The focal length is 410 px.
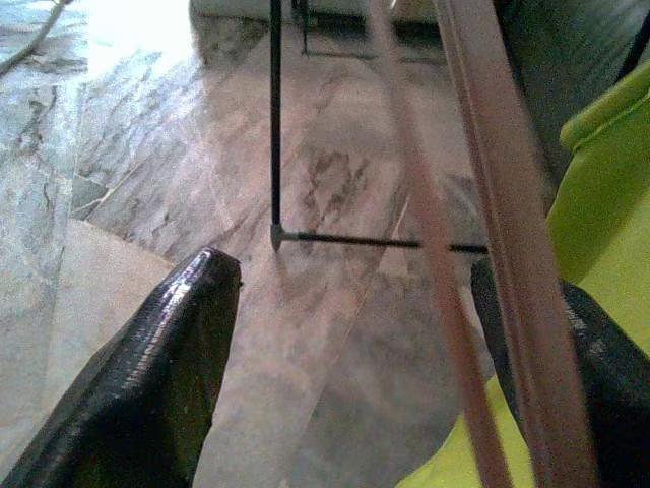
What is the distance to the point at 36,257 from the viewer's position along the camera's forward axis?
2.654 feet

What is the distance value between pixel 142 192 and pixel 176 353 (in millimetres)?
931

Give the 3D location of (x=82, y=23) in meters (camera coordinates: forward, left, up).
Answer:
(1.186, 0.702, 0.626)

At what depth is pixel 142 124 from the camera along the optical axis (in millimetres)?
1007

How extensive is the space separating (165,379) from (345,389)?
0.704m

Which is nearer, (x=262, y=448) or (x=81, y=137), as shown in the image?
(x=262, y=448)

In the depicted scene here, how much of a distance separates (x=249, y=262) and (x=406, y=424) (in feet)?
1.371

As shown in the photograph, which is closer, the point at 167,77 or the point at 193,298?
the point at 193,298

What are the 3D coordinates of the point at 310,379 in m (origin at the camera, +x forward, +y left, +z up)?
(0.724, 0.027, -0.245)

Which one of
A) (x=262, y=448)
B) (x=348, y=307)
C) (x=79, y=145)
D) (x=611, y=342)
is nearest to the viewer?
(x=611, y=342)

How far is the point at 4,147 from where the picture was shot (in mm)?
939

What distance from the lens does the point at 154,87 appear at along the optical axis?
107.6cm

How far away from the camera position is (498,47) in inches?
2.51

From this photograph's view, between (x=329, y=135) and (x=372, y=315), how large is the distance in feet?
1.560

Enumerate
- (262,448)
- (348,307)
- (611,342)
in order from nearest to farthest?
(611,342)
(262,448)
(348,307)

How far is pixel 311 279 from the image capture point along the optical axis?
0.824 m

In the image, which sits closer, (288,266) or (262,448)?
(262,448)

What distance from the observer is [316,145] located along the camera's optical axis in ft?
3.310

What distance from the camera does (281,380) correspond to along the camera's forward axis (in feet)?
2.362

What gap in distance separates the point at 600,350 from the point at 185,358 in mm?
66

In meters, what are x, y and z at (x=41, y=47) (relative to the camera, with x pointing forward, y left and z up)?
(1.121, 0.776, 0.527)

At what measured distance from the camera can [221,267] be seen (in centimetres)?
8.8

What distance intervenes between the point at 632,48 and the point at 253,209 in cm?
74.7
